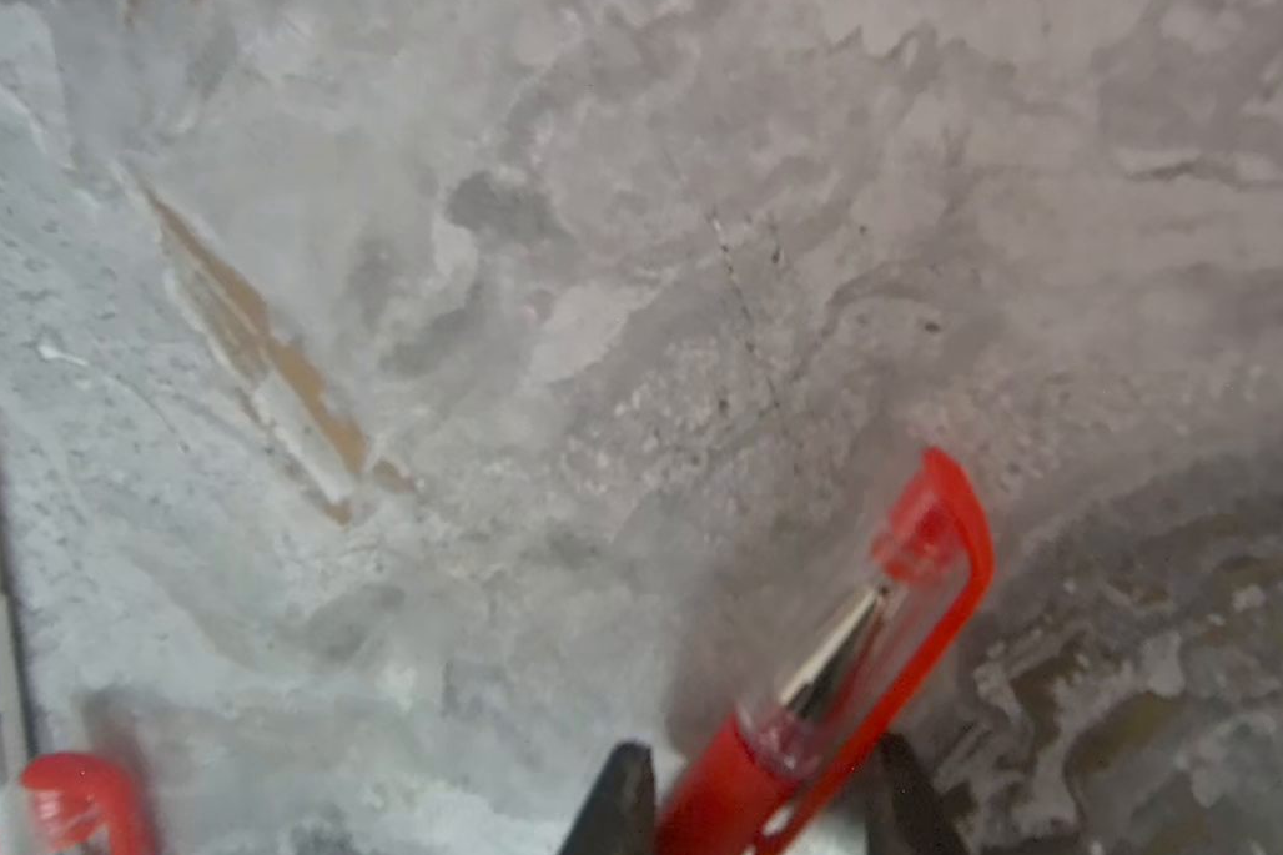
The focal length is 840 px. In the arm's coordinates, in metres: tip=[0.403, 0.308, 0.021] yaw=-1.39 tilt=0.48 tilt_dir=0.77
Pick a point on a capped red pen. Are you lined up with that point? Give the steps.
Capped red pen: pixel (783, 769)
Spot straight below the gripper: (771, 790)
Error right in the image: about 0.002 m
Error up in the image: about 0.003 m
Image right, in the arm's axes = (cos(yaw), sin(yaw)) = (cos(-1.39), sin(-1.39)) = (0.180, -0.984)
Image up, in the arm's axes = (-sin(yaw), cos(yaw)) = (0.984, 0.180)
Move = error right * image right + error up * image up = 0.002 * (0.180, -0.984) + 0.003 * (0.984, 0.180) = (0.003, -0.001) m
New position = tip + move = (0.403, 0.308) + (0.003, -0.001) = (0.406, 0.307) m
Distance to move = sqrt(0.003^2 + (-0.001)^2) = 0.003 m
Lined up (within 0.02 m)? 0.003 < 0.02, so yes
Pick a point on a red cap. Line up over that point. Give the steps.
Red cap: pixel (925, 561)
Spot straight below the gripper: (771, 790)
Error right in the image: about 0.016 m
Error up in the image: about 0.026 m
Image right, in the arm's axes = (cos(yaw), sin(yaw)) = (cos(-1.39), sin(-1.39)) = (0.180, -0.984)
Image up, in the arm's axes = (-sin(yaw), cos(yaw)) = (0.984, 0.180)
Move = error right * image right + error up * image up = 0.016 * (0.180, -0.984) + 0.026 * (0.984, 0.180) = (0.028, -0.011) m
New position = tip + move = (0.403, 0.308) + (0.028, -0.011) = (0.431, 0.297) m
Distance to move = sqrt(0.028^2 + (-0.011)^2) = 0.030 m
Lined up before moving (within 0.02 m)? 0.030 >= 0.02, so no
